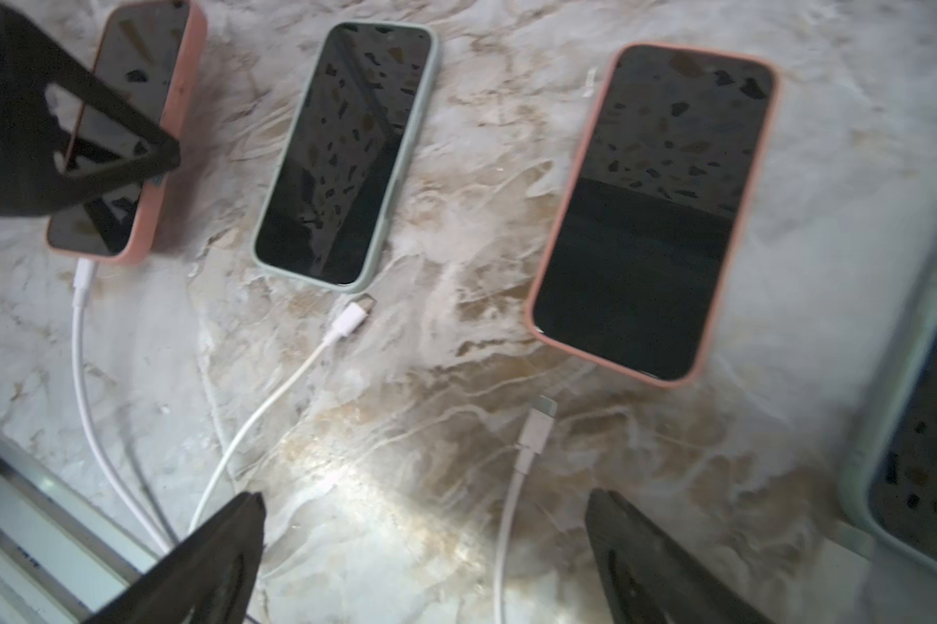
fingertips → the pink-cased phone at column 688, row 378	0.12 m
